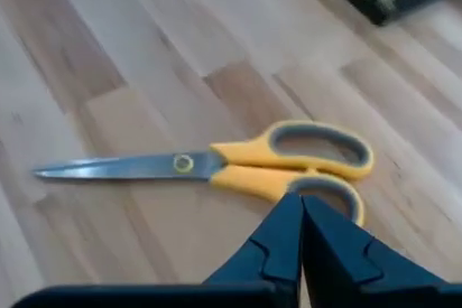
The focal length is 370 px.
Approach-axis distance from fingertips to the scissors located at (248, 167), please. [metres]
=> 0.100 metres.
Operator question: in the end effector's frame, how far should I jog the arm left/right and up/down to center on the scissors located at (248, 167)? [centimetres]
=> Left: 2.3 centimetres, down: 3.1 centimetres.
